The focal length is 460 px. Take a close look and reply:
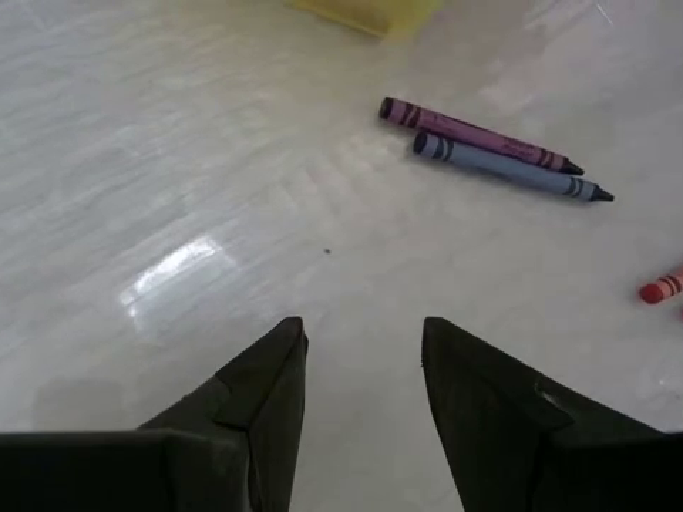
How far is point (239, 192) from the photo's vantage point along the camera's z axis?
0.16m

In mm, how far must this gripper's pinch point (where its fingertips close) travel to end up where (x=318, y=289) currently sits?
52

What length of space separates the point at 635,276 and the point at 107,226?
211 mm

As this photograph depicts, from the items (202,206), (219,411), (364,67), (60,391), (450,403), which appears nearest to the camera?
(219,411)

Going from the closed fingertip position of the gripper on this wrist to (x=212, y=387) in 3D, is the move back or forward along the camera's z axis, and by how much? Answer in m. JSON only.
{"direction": "back", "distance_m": 0.039}

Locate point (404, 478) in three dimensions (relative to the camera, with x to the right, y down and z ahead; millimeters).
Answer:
(21, 75, 154)

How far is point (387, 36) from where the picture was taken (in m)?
0.19

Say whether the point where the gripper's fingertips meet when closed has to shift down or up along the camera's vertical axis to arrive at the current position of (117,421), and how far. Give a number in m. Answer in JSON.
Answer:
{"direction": "down", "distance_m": 0.029}

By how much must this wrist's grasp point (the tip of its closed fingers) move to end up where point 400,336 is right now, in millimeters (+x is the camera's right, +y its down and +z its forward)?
(16, 9, 55)

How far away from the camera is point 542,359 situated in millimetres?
180

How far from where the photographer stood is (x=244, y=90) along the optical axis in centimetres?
16.8

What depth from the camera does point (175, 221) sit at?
0.15 metres

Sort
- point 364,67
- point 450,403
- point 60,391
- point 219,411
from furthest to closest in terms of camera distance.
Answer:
point 364,67
point 60,391
point 450,403
point 219,411

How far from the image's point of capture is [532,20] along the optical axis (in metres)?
0.22

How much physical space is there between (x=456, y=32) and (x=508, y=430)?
0.608 ft

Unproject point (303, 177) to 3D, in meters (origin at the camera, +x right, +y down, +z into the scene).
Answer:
(-0.014, -0.029, 0.167)

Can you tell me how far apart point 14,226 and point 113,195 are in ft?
0.10

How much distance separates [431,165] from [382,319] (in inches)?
2.56

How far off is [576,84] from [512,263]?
0.10 meters

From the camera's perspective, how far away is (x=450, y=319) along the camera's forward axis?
0.17 m

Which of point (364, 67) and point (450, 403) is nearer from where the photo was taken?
point (450, 403)

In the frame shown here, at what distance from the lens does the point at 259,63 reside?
17.2 cm

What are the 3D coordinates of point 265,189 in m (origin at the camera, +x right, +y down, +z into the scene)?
(-0.027, -0.023, 0.162)

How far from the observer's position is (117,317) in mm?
139

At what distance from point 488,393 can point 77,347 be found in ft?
0.39

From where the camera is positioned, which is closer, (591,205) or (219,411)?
(219,411)
